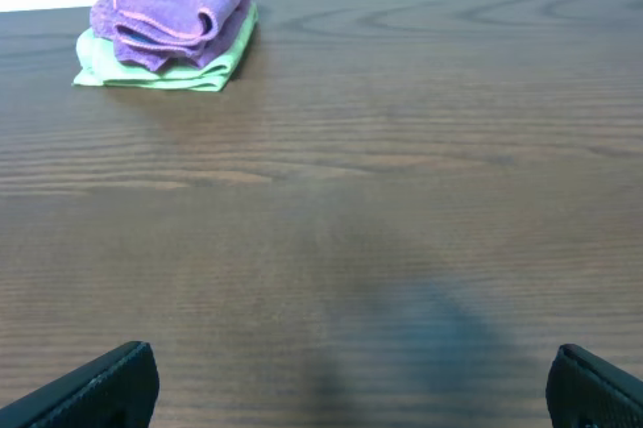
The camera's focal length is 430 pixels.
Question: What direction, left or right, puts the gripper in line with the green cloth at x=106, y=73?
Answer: left

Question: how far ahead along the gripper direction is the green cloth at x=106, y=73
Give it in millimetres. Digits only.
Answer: 346

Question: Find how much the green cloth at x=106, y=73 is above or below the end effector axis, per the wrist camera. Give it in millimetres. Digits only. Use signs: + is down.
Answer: -16

